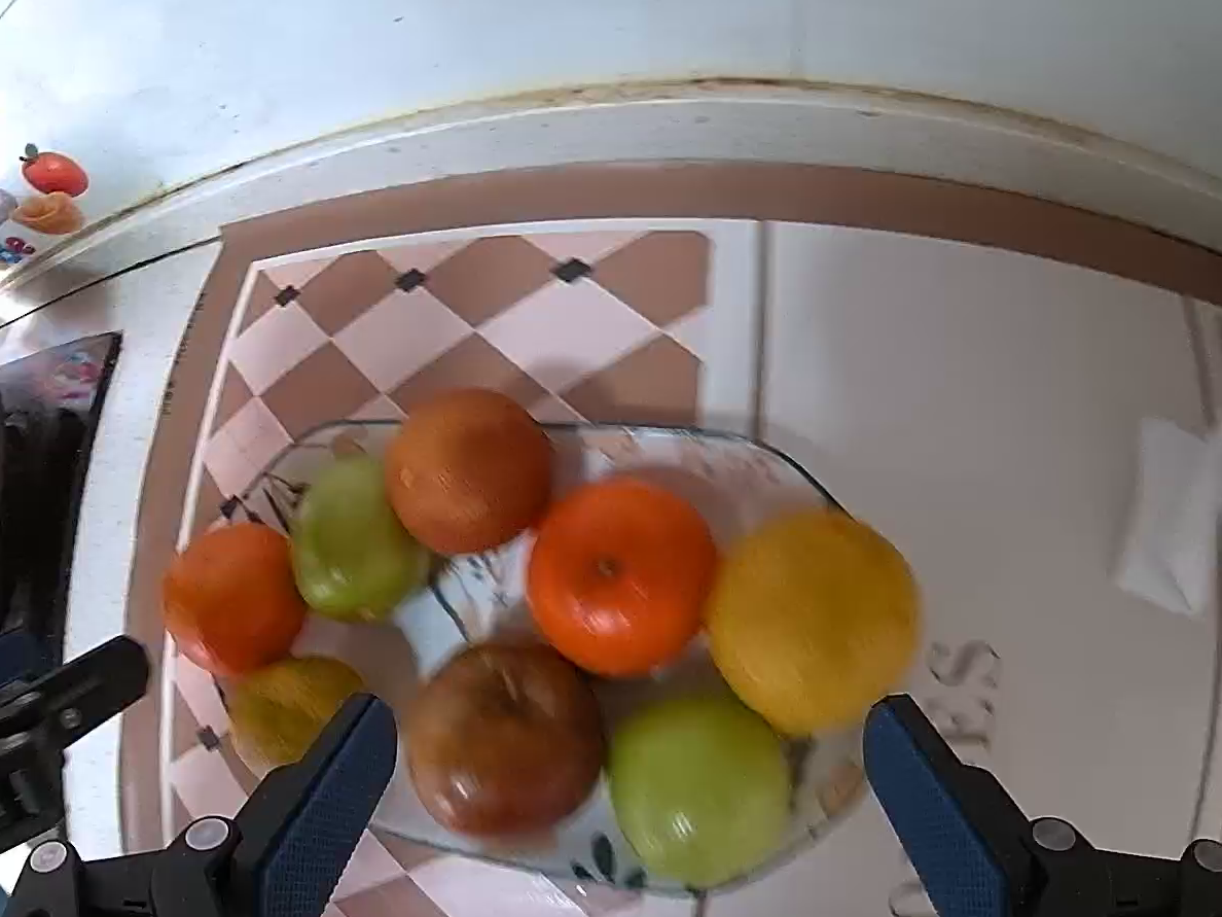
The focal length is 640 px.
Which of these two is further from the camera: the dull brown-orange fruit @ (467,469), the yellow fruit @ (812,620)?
It would be the dull brown-orange fruit.
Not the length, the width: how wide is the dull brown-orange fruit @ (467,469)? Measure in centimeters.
It measures about 5.3 cm.
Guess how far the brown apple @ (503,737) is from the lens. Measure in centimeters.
Depth: 17.2 cm.
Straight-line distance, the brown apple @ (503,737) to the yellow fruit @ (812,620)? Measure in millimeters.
The distance is about 91 mm.
